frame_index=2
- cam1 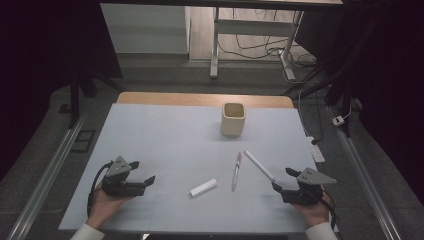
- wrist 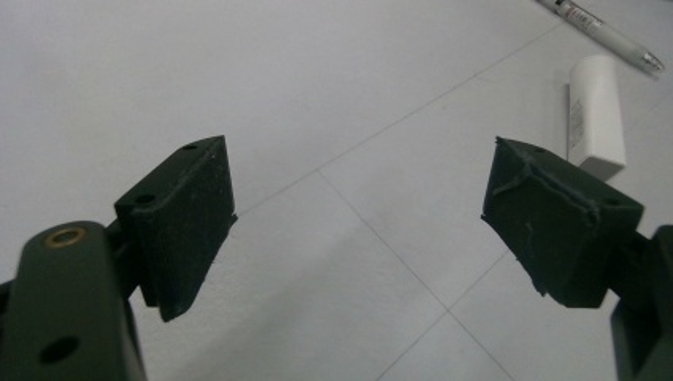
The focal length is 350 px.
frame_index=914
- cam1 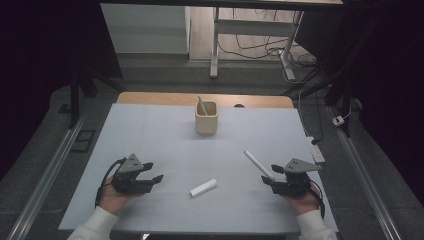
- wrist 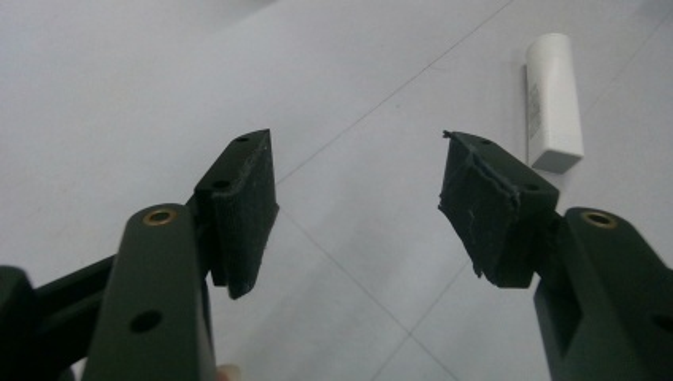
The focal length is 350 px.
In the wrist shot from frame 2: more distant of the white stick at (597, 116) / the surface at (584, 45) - The surface at (584, 45).
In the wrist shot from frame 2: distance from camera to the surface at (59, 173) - 0.171 m.
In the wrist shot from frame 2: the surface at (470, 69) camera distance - 0.239 m.
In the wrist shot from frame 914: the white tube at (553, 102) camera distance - 0.181 m.
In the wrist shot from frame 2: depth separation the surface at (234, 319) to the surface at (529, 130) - 0.070 m.
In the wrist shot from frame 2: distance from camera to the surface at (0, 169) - 0.170 m.
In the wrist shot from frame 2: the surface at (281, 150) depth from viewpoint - 0.190 m.
